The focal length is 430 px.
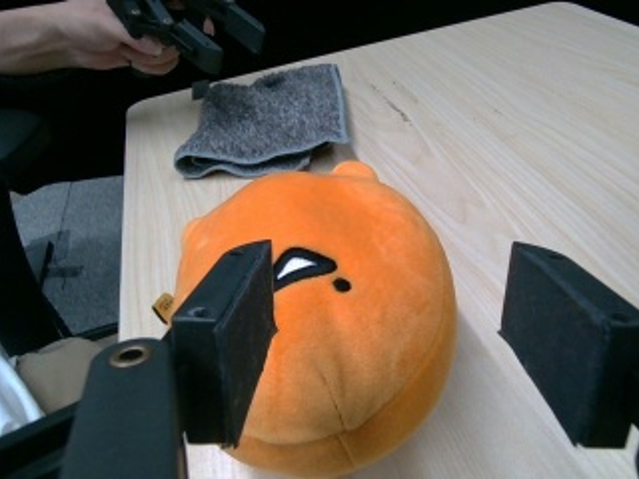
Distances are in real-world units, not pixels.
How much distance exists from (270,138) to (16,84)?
0.231 m

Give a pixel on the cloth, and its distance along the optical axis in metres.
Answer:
[264, 120], 0.392 metres

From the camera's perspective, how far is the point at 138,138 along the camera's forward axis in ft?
1.482

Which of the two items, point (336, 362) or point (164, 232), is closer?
point (336, 362)

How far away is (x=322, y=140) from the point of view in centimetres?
34.9

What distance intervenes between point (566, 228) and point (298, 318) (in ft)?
0.738

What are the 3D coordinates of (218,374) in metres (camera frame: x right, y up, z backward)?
(-0.016, -0.022, -0.072)

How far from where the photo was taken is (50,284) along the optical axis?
131.9cm

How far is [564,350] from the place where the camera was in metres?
0.075

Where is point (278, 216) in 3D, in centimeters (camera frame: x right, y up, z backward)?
(-1.6, 0.9, -17.0)

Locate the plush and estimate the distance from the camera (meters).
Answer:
(344, 240), 0.160 meters

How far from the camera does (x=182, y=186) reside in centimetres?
37.8

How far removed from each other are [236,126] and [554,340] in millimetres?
367

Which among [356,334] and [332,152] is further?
[332,152]

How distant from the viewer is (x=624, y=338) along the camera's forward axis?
2.52 inches

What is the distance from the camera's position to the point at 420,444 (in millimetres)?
198

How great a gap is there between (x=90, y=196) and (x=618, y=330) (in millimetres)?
1796

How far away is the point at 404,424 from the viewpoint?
0.147 m

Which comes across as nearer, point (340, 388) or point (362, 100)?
point (340, 388)
